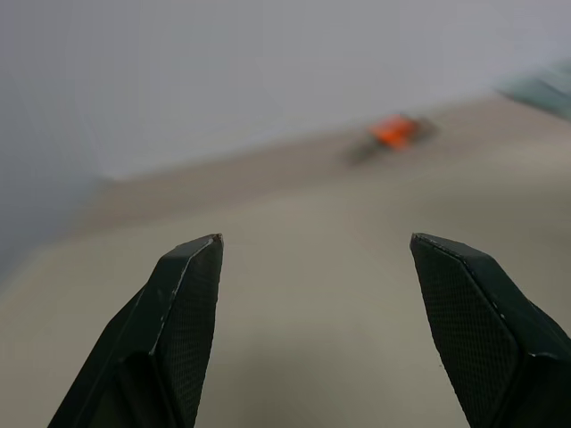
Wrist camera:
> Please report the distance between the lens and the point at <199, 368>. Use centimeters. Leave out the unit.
7.8
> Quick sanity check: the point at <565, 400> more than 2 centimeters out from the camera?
Yep
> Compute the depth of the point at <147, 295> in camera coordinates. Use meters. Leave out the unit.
0.067
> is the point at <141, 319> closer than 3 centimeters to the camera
Nope
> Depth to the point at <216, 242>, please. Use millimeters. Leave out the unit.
97
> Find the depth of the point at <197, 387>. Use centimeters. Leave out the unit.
7.6
